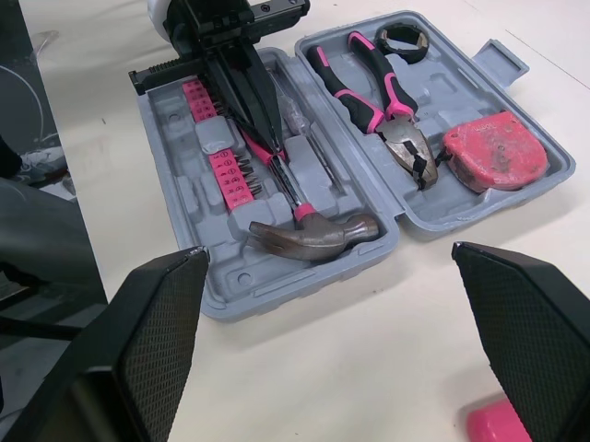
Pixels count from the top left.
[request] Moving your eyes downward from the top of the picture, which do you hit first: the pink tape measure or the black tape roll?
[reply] The black tape roll.
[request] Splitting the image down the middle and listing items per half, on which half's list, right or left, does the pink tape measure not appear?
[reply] Left.
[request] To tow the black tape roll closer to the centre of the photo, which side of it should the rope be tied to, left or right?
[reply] Left.
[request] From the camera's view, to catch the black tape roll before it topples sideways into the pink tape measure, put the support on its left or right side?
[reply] Right.
